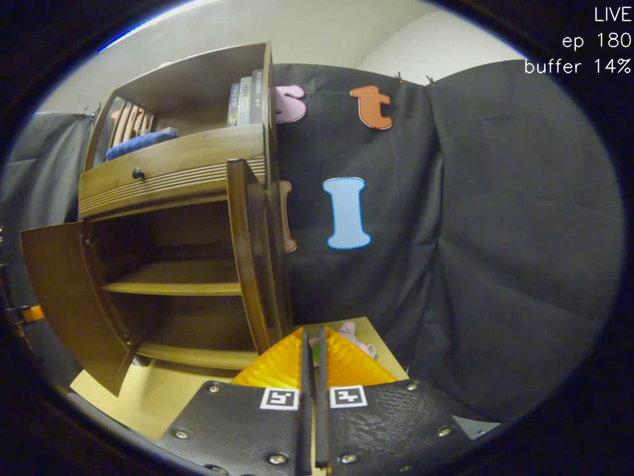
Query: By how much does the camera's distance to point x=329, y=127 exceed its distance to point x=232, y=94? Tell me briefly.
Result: by 0.286 m
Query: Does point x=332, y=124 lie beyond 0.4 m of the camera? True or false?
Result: true
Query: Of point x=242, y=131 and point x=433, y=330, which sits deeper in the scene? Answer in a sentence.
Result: That's point x=433, y=330.
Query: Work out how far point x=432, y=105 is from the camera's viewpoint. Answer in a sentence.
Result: Point x=432, y=105 sits about 0.710 m away.
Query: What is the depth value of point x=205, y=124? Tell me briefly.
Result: Somewhere near 0.619 m.
